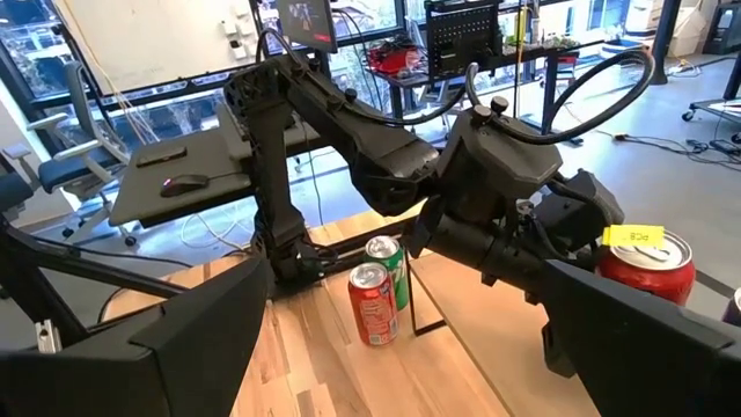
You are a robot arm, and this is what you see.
**What is the lateral distance, with direction, from the gripper tips to the red can @ x=654, y=270?**
The lateral offset of the red can @ x=654, y=270 from the gripper fingertips is 19.4 cm right.

**Along the gripper's pointing direction, would the red can @ x=654, y=270 lie beyond a 32 cm advance?**
No.

